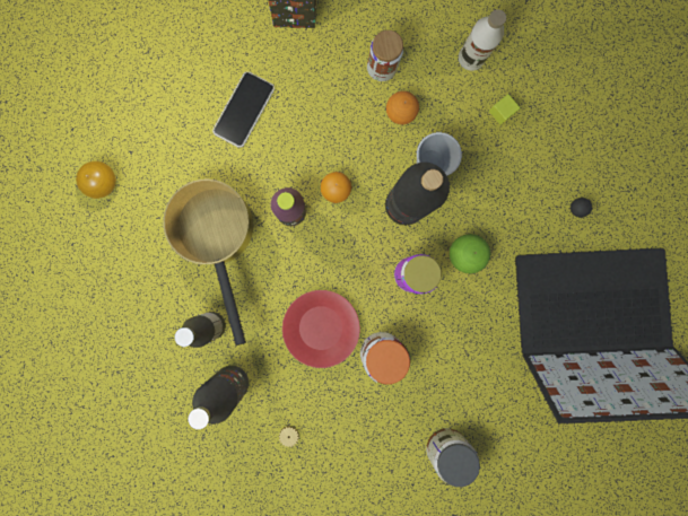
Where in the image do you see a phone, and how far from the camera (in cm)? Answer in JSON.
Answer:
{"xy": [243, 110], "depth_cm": 118.6}

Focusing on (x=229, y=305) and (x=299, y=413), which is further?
(x=299, y=413)

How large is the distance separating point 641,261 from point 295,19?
2.898ft

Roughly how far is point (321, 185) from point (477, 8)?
0.520 meters

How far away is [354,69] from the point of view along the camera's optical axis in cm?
120.5

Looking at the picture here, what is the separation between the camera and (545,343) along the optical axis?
118.3cm

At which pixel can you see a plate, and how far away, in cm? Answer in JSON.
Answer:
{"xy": [321, 329], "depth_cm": 117.8}

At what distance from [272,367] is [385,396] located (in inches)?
9.67

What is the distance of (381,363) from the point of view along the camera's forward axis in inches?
41.49

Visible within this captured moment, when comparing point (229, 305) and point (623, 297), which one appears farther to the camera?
point (623, 297)

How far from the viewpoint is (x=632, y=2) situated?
4.032ft

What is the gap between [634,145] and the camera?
1217 mm

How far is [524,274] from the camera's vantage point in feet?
3.896

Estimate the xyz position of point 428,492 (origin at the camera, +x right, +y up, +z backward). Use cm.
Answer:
(17.4, -48.8, -117.7)

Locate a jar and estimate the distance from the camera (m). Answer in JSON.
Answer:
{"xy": [385, 358], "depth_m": 1.054}

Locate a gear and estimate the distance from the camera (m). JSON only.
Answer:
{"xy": [288, 436], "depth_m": 1.170}

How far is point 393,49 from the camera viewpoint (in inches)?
42.82

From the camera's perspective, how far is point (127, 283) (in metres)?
1.173

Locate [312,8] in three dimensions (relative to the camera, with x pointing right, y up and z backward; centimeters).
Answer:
(-6.5, 50.4, -111.5)

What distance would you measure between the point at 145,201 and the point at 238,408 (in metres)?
0.486

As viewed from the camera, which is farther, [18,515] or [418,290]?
[18,515]
